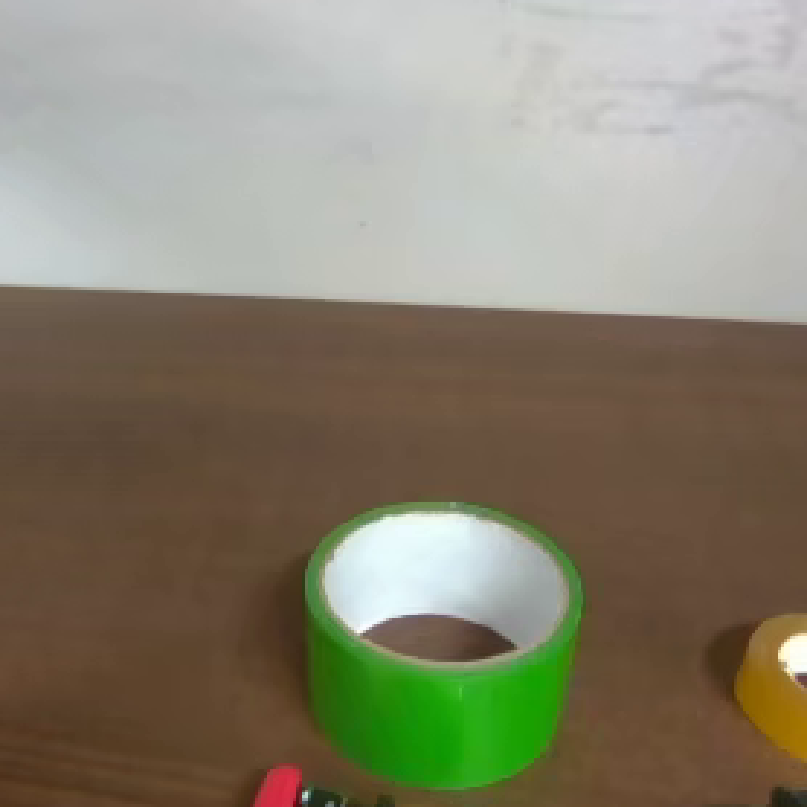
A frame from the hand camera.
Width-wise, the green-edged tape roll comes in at 8cm.
